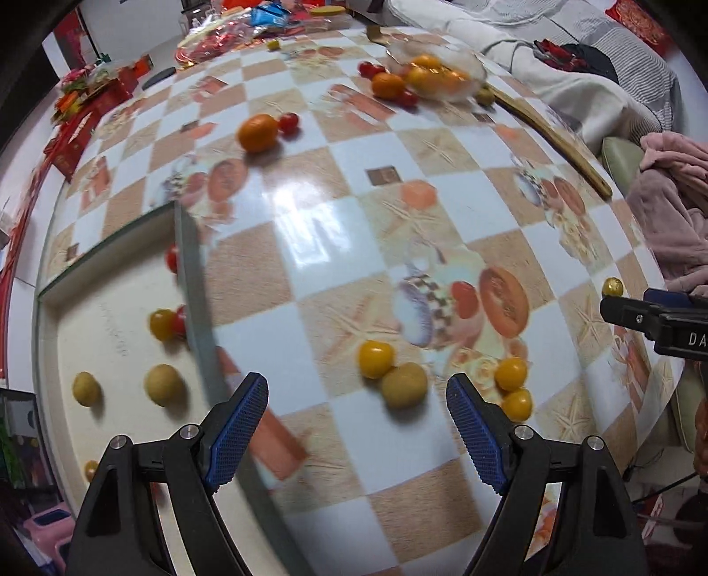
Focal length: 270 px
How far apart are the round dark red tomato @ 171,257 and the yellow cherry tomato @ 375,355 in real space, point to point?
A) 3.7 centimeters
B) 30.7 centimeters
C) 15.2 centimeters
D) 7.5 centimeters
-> C
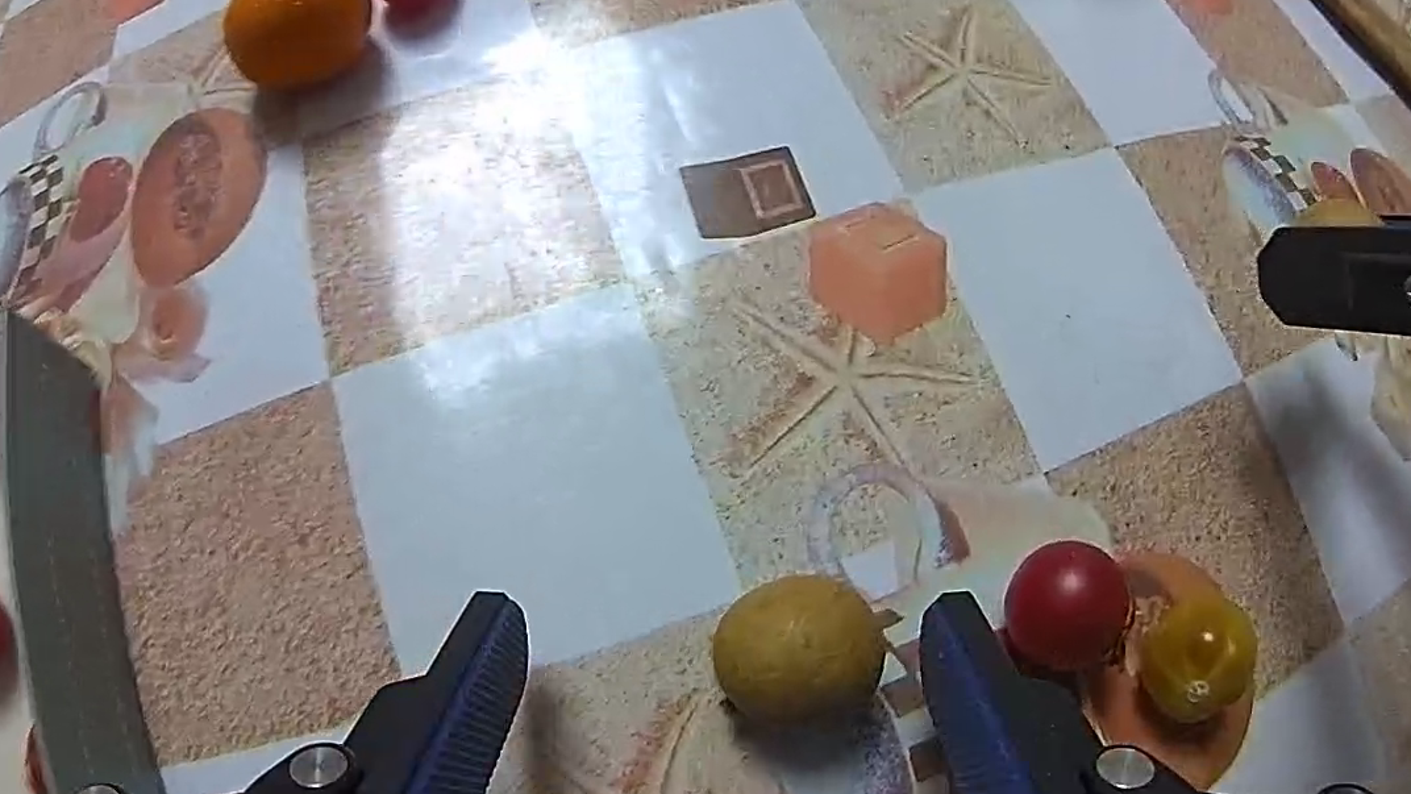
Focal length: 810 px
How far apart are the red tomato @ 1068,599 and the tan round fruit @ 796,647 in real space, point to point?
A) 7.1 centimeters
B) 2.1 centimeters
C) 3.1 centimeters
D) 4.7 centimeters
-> D
